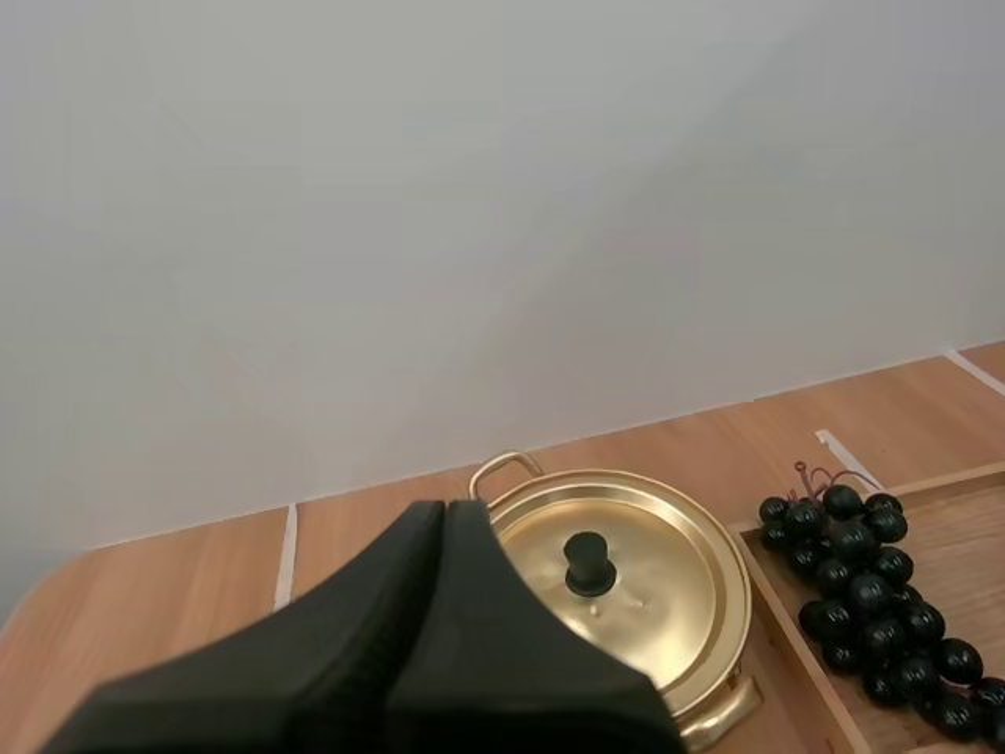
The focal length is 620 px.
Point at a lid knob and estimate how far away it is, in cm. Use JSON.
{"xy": [591, 574], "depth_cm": 32.7}
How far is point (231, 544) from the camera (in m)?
0.52
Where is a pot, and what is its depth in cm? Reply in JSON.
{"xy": [622, 556], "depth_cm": 34.9}
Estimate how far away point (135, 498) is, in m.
0.51
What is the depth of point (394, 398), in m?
0.50
